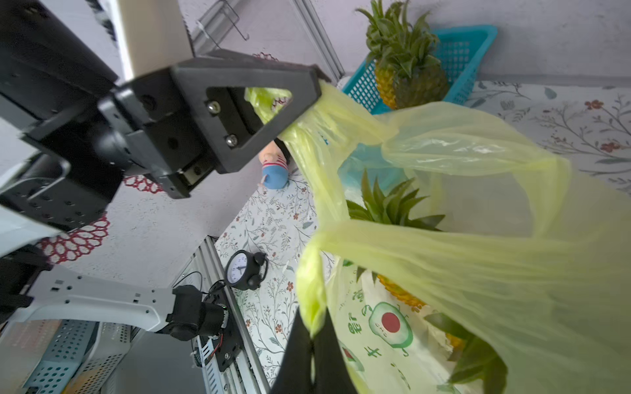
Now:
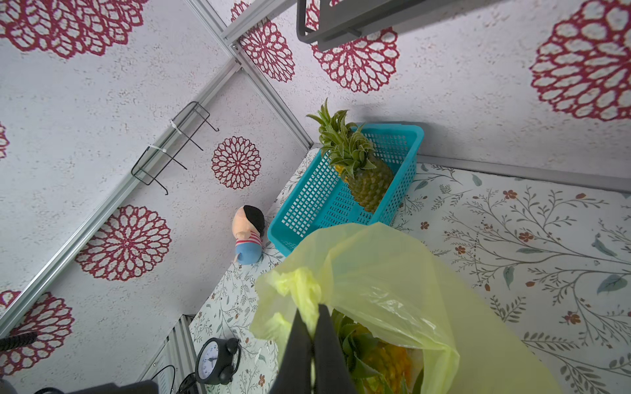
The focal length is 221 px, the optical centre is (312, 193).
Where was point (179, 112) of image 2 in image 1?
[206, 12]
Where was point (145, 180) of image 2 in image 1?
hidden
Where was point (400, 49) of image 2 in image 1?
out of view
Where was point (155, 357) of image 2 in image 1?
[183, 269]
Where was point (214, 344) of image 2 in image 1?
[242, 255]
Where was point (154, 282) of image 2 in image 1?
[181, 199]
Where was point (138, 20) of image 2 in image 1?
out of view
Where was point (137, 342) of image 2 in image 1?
[167, 254]
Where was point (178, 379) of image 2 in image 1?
[206, 285]
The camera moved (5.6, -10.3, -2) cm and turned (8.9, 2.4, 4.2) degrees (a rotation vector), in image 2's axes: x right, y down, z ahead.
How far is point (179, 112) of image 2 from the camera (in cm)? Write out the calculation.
Match in image 1: (206, 12)
Lens distortion: small, but non-square pixels can throw off triangulation
Depth ~ 61.5 cm
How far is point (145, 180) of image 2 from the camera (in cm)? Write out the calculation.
Match in image 1: hidden, so can't triangulate
Depth ~ 59.3 cm
